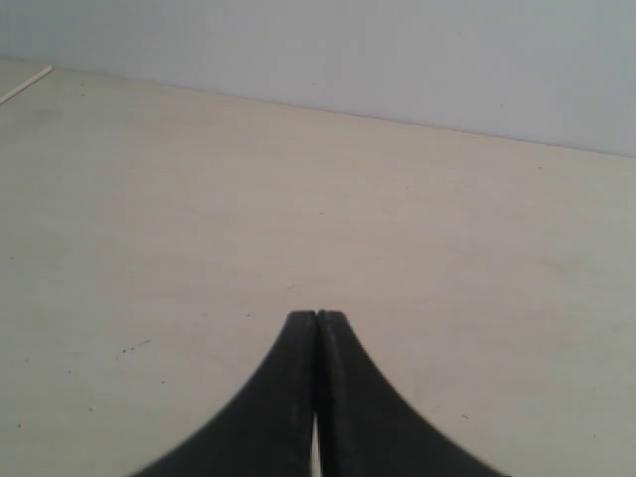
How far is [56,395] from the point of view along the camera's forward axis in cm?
28.7

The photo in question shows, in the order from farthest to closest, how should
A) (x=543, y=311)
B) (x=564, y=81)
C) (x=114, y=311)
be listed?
(x=564, y=81) > (x=543, y=311) > (x=114, y=311)

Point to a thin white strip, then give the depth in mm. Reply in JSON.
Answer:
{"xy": [25, 83], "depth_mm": 615}

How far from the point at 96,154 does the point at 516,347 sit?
0.429 meters

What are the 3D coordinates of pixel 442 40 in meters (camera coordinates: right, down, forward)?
(0.155, -0.217, 0.606)

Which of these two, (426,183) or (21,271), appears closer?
(21,271)

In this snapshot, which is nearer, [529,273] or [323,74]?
[529,273]

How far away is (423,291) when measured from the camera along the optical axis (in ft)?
1.310

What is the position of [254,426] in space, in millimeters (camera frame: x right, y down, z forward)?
(-9, 30, 70)

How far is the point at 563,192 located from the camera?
0.569 m

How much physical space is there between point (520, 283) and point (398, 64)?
33.1 cm

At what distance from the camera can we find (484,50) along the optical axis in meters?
0.609

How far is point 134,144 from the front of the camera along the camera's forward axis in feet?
1.743

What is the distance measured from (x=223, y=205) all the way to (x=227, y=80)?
10.39 inches

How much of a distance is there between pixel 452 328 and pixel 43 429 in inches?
10.76

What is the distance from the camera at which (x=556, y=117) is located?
656 millimetres

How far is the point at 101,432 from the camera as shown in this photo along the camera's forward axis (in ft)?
0.895

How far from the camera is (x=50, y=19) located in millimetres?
630
